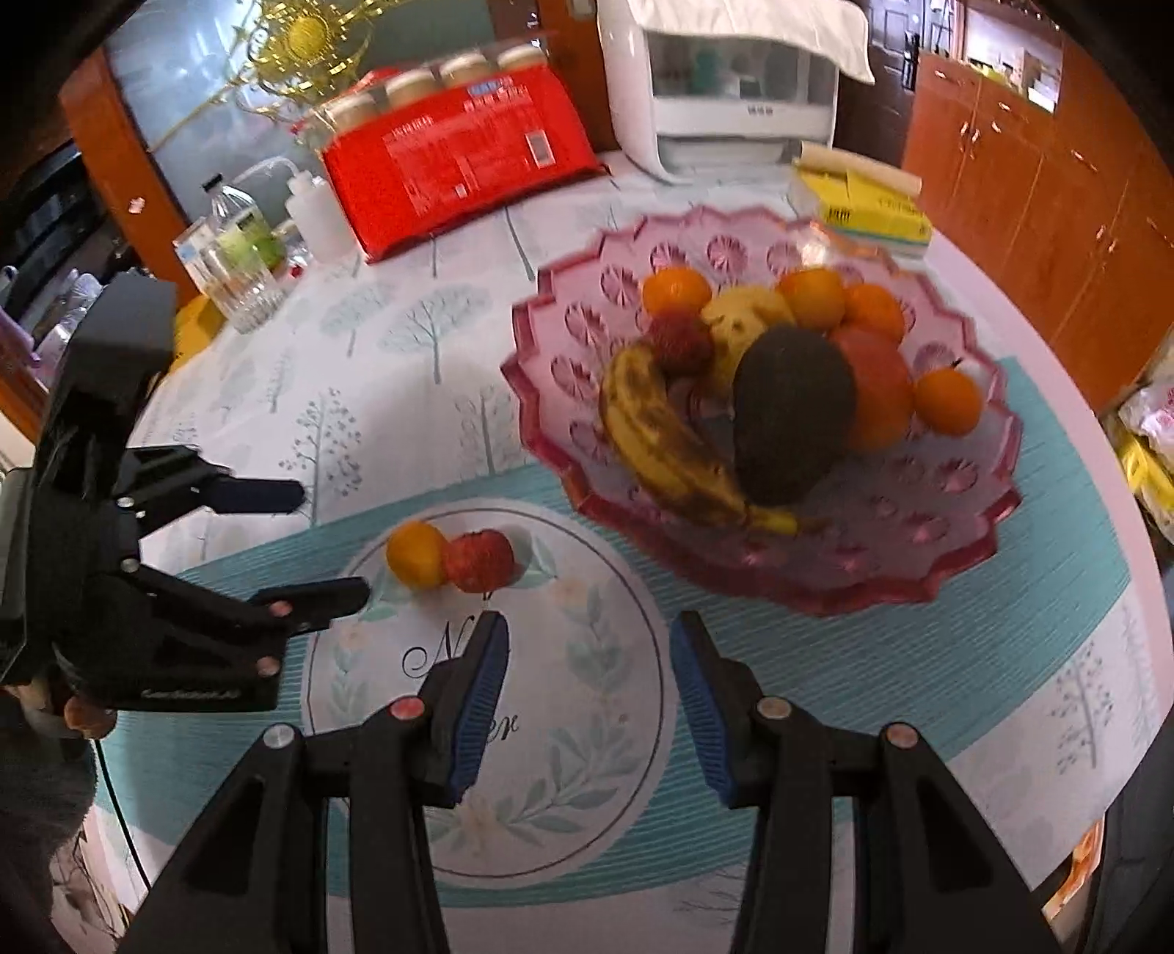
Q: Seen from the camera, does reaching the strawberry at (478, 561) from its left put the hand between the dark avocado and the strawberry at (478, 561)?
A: no
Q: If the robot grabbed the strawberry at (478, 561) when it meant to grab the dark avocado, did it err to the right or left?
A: left
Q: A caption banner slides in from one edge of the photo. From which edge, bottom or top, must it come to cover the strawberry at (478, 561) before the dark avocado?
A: bottom
